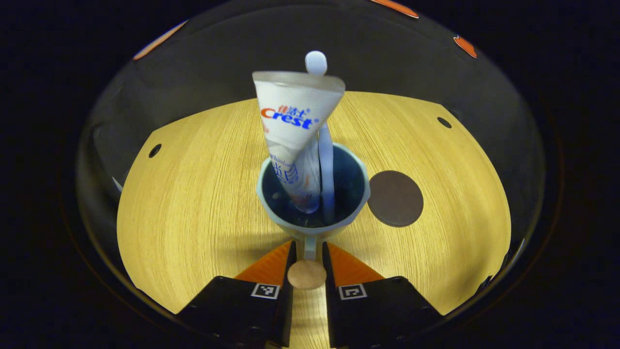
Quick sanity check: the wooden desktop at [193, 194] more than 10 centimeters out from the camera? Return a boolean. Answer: True
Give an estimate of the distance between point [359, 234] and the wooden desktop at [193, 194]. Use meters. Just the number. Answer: 0.281
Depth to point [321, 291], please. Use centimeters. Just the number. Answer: 14.2
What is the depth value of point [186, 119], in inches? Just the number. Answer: 13.9
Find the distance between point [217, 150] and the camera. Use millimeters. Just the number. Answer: 273
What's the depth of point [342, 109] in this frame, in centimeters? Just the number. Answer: 33.5
